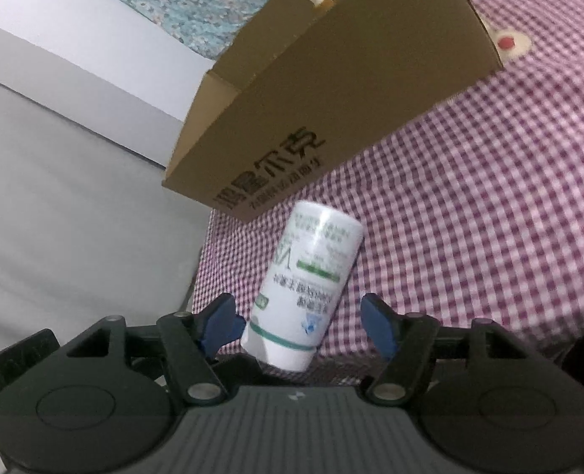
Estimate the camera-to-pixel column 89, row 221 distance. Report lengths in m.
1.14 metres, roughly.
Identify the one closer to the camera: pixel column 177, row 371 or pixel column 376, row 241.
Pixel column 177, row 371.
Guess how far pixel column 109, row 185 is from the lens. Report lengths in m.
About 1.23 metres from the camera.
